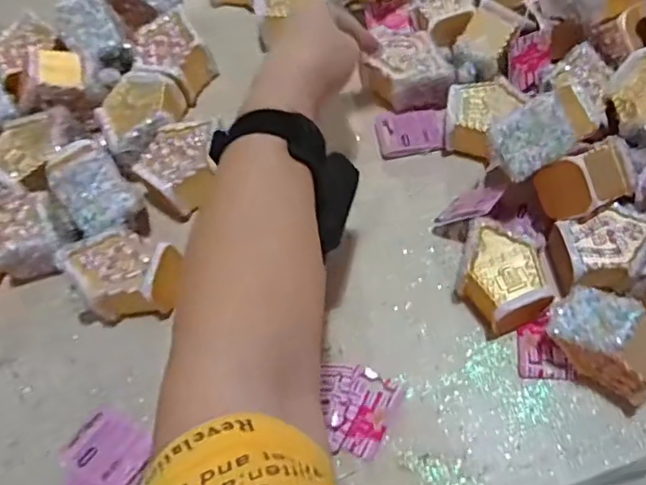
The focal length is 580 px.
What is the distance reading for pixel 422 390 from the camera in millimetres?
433

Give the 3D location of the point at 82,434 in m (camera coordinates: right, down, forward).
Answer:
(-0.171, 0.143, 0.464)

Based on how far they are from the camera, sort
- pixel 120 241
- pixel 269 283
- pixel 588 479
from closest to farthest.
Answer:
1. pixel 269 283
2. pixel 588 479
3. pixel 120 241

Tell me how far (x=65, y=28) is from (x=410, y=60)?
315mm

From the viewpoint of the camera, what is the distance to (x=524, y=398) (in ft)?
1.36

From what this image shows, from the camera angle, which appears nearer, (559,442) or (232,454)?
(232,454)

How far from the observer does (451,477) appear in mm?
404

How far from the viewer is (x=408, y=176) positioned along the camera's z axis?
0.52 meters

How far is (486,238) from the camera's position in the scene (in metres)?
0.43

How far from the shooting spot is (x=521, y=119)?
1.362ft

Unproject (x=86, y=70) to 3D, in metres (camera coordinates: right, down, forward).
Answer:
(-0.197, -0.148, 0.557)

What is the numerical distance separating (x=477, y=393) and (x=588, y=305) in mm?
107

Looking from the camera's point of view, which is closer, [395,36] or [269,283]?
[269,283]

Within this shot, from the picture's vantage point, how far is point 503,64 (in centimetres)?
50.1

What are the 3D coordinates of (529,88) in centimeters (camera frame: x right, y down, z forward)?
(19.6, -14.4, 51.8)

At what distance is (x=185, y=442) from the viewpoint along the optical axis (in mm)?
233

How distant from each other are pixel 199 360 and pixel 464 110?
33.0 centimetres

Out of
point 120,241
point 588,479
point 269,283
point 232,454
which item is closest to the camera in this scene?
point 232,454

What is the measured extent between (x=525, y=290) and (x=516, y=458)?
123mm

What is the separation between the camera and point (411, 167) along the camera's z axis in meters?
0.52

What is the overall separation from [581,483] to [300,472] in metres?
0.26

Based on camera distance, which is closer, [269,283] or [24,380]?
[269,283]

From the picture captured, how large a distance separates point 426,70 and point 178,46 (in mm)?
232
